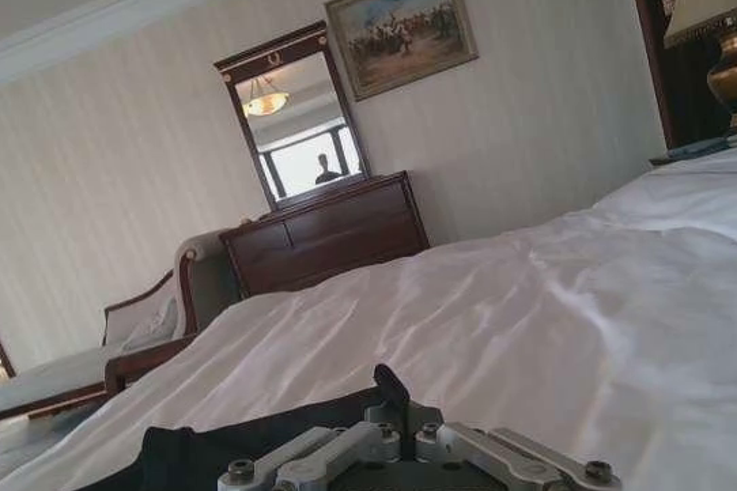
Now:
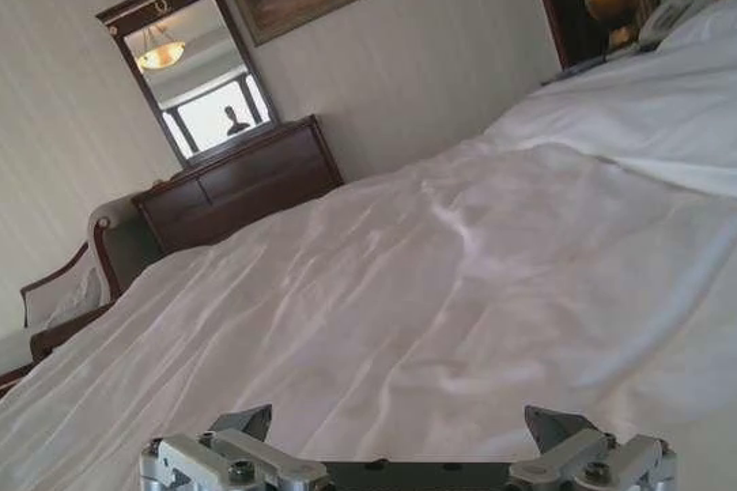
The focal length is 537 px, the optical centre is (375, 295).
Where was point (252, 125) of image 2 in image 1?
[342, 175]
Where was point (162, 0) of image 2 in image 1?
[275, 54]
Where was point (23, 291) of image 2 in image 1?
[107, 311]
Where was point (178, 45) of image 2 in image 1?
[282, 95]
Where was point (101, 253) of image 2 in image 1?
[183, 284]
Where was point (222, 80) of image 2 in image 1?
[318, 130]
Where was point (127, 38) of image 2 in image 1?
[237, 86]
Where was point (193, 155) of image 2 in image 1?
[282, 199]
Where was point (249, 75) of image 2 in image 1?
[345, 127]
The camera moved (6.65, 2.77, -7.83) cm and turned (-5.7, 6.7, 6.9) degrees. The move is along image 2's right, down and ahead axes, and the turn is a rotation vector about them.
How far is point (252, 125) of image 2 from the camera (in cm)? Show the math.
Same point in image 1: (342, 175)
Lens distortion: small
With the camera's turn undone = (342, 175) rotated by (5.7, -6.7, -6.9) degrees = (258, 124)
Shift in x = 258 - 252 = 6 px, too small to triangulate
Depth by eye ~ 339.6 cm
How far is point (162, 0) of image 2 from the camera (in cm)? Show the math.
Same point in image 1: (275, 54)
Lens distortion: small
With the camera's turn undone = (275, 54) rotated by (5.7, -6.7, -6.9) degrees = (167, -4)
Shift in x = 167 - 162 = 5 px, too small to triangulate
Depth by eye ~ 311.2 cm
